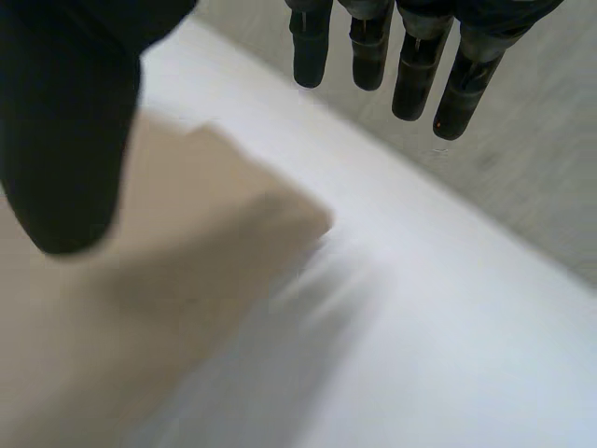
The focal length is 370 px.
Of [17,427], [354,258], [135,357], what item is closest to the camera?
[17,427]

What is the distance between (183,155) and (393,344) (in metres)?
0.237

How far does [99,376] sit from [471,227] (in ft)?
1.608

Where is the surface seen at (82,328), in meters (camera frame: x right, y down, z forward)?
(-0.106, 0.053, 0.181)

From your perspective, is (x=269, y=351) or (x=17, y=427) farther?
(x=269, y=351)

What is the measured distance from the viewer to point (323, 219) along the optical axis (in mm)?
353

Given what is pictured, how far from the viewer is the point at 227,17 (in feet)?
2.481

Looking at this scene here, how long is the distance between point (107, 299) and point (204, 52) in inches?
21.60

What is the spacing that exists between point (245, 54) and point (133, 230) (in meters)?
0.611

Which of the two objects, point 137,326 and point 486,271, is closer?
point 137,326

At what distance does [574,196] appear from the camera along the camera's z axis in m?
0.510

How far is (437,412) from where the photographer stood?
229 millimetres

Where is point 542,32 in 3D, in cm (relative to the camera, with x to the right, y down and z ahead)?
(32.7, -25.0, 48.2)

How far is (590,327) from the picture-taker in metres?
0.427

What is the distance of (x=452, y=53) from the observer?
21.48 inches

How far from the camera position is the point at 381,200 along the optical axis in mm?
451

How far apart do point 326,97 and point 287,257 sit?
474 millimetres

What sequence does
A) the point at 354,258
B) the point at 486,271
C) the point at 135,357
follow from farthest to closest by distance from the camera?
the point at 486,271 > the point at 354,258 > the point at 135,357

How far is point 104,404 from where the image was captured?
0.524ft

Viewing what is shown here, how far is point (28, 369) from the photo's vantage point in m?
0.158

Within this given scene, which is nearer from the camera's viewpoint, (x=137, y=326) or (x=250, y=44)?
(x=137, y=326)

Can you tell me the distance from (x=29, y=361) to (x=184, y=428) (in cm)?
7.4

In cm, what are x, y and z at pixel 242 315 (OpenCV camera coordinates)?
(-3.3, 5.8, 22.6)
